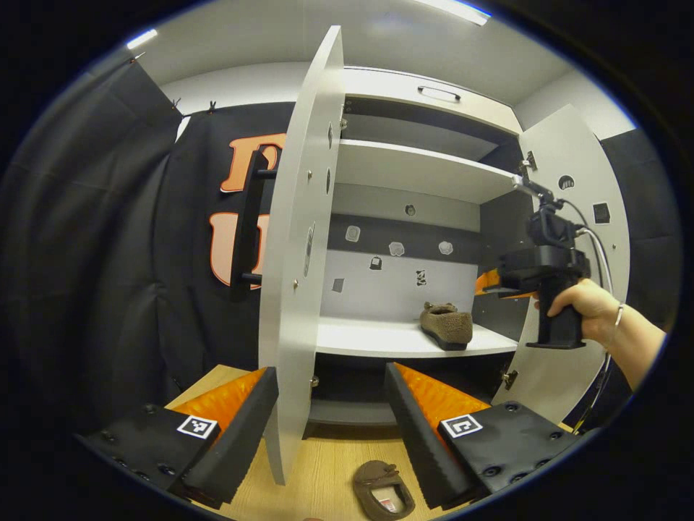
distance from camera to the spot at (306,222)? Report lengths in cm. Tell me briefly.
That's 19.6 centimeters.

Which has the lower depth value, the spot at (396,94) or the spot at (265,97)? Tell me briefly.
The spot at (396,94), by the look of it.

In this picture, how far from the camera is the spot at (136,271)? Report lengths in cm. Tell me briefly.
Around 58.5 centimeters.

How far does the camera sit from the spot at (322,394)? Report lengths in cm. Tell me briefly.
That's 44.9 centimeters.

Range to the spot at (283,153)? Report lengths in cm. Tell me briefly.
Approximately 14.5 centimeters.

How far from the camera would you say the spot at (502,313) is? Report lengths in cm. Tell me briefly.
About 52.0 centimeters.

